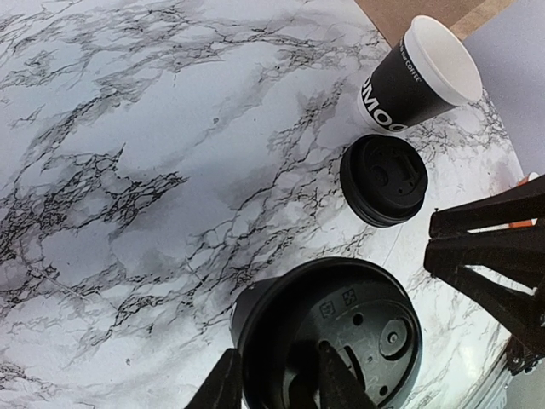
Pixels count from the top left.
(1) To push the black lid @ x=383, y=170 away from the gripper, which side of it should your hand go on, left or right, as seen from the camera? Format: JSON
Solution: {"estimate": "left"}
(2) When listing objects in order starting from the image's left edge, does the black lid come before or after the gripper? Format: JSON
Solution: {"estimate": "after"}
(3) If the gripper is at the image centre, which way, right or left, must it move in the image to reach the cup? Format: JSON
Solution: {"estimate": "right"}
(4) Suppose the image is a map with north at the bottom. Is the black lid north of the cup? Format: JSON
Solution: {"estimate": "yes"}
